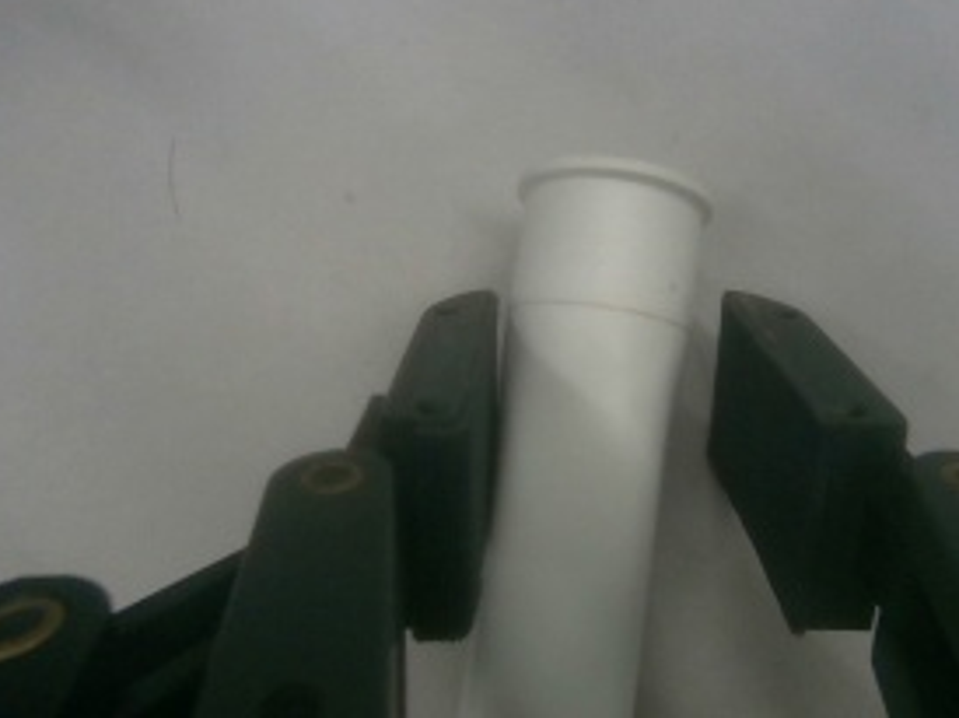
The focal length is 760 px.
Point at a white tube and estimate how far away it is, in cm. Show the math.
Location: (614, 211)
Opposite edges: (504, 433), (664, 452)
Size in the image = √((664 − 504)² + (452 − 433)²) = 161 px
True size ≈ 1.9 cm
Distance = focal length × true size ÷ size in the image = 760 × 1.9 ÷ 161 = 9.0 cm
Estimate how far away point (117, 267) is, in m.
0.120
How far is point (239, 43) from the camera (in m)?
0.129
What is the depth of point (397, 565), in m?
0.060
